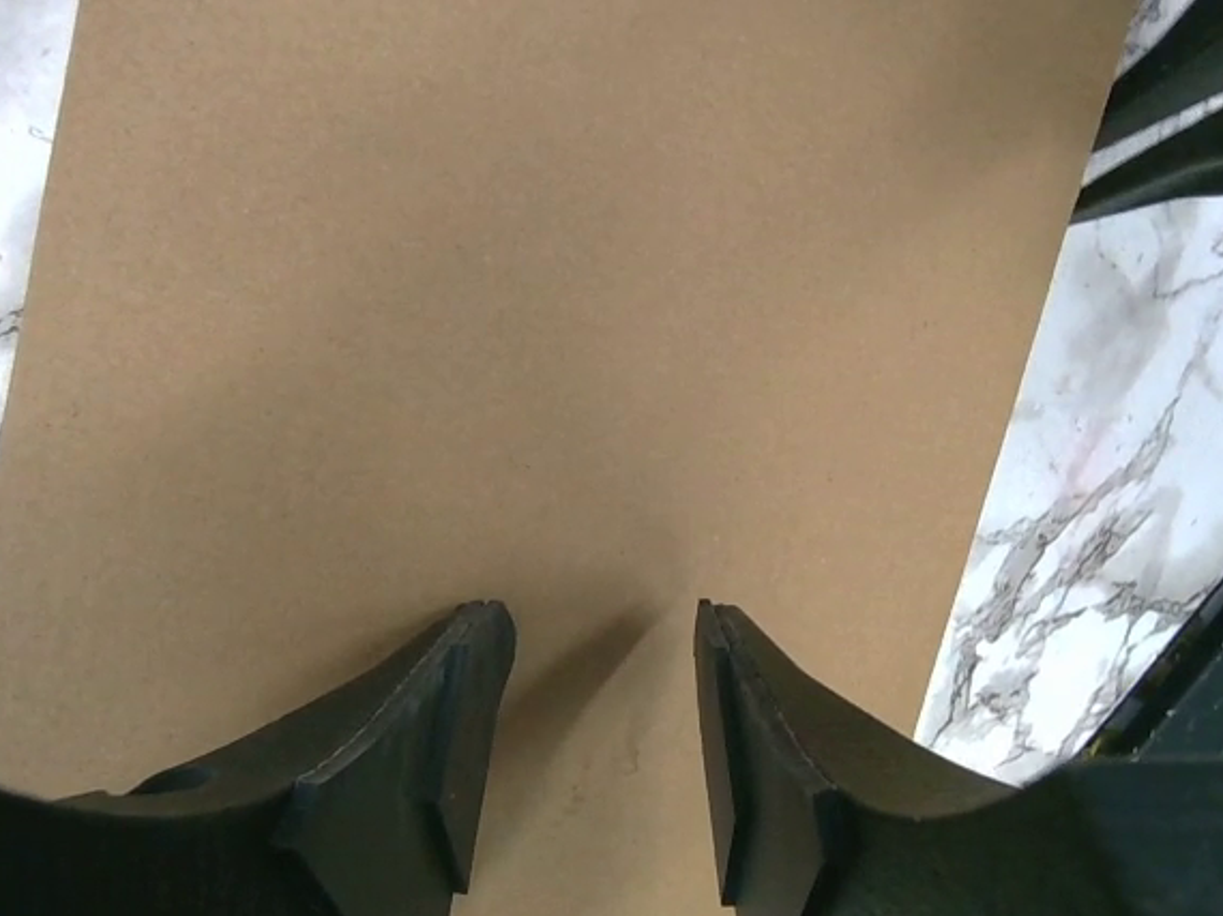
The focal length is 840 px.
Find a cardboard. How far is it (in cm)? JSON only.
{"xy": [597, 312], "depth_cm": 14.9}
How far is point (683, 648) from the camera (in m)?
0.167
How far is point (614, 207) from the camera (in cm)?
14.7
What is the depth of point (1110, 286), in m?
0.275
